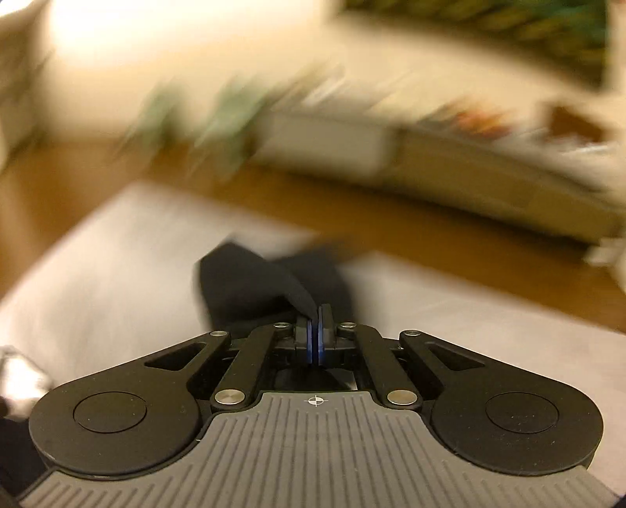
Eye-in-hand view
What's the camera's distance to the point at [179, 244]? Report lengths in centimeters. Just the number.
39.5
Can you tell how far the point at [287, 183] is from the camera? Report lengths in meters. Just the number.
1.430
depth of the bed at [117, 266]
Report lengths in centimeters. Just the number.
36.0
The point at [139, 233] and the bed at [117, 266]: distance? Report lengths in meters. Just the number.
0.077
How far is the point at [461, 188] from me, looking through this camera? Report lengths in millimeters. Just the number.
1040
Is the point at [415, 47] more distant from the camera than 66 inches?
nope
